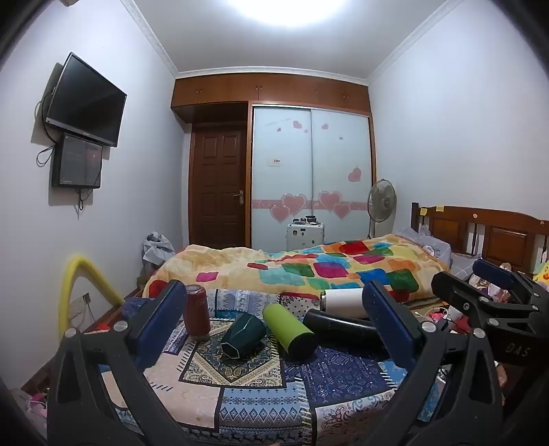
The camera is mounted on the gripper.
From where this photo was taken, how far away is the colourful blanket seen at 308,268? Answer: About 3 feet.
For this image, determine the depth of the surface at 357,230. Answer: About 8 feet.
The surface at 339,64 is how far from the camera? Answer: About 6 feet.
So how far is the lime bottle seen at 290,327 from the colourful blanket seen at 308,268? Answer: About 2 feet.
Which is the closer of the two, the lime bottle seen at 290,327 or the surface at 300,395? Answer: The surface at 300,395.
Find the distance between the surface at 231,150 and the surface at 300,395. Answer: About 10 feet.
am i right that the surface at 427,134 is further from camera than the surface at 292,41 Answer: No.
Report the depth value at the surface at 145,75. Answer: About 5 feet.
